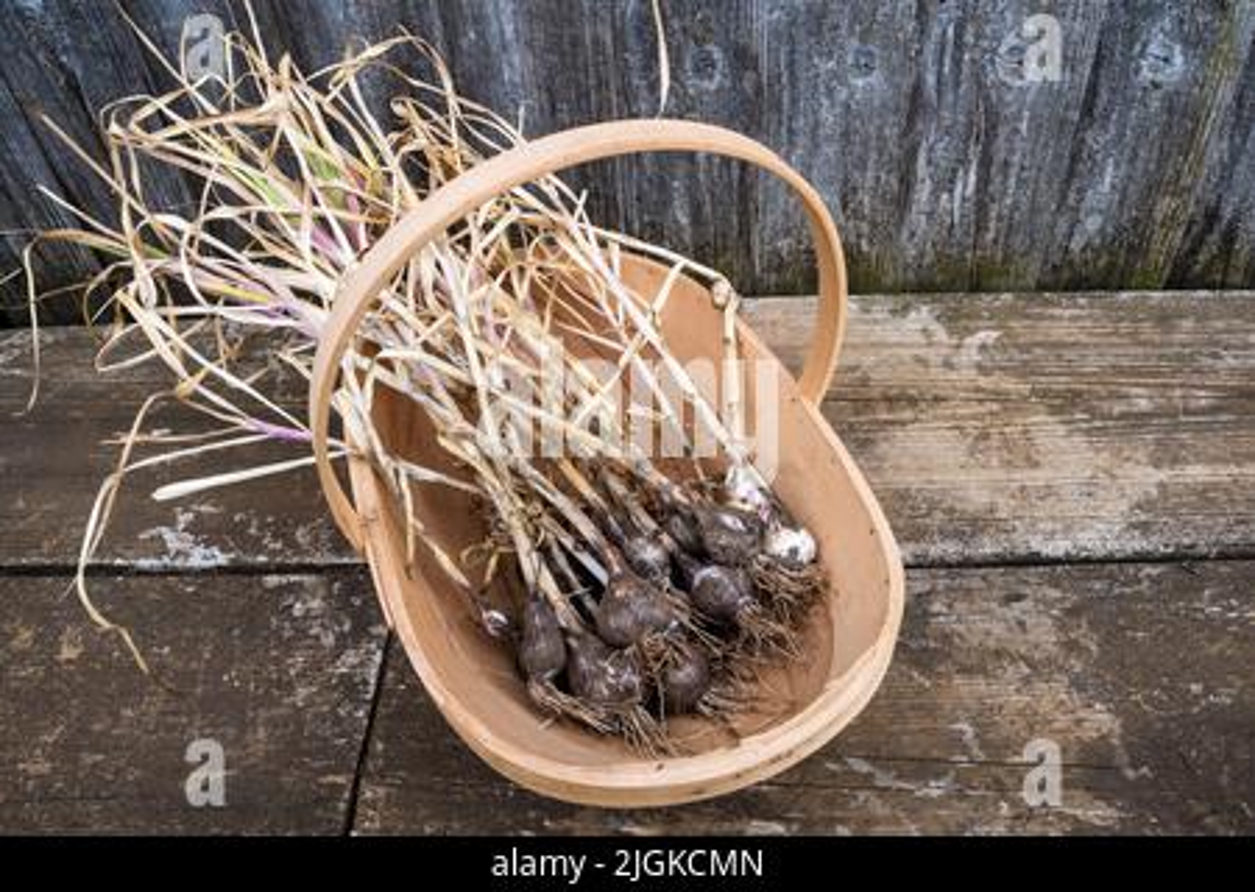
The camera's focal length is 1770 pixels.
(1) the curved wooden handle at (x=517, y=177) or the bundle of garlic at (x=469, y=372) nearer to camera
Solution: The curved wooden handle.
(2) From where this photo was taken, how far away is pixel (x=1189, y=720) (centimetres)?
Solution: 123.4 centimetres.
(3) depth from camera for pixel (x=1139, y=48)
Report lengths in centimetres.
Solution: 145.6 centimetres.
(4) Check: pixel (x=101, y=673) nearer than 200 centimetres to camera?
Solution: Yes.
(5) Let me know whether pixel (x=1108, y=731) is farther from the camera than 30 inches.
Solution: Yes.
